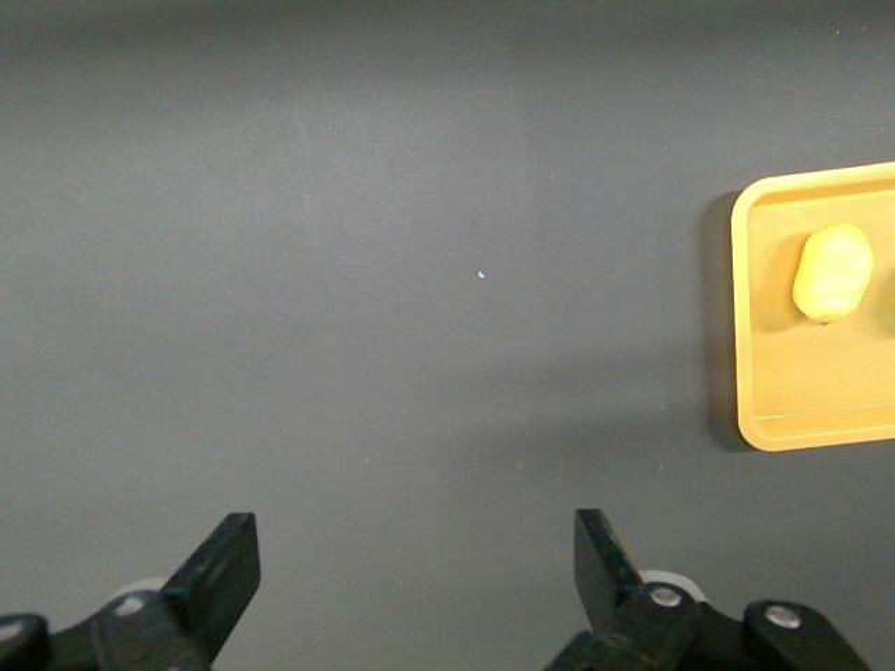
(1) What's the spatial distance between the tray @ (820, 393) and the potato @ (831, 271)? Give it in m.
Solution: 0.139 m
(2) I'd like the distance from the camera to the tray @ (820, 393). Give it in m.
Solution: 0.544 m
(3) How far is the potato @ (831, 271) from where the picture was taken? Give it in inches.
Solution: 18.7 in
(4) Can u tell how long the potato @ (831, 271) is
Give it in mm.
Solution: 91 mm
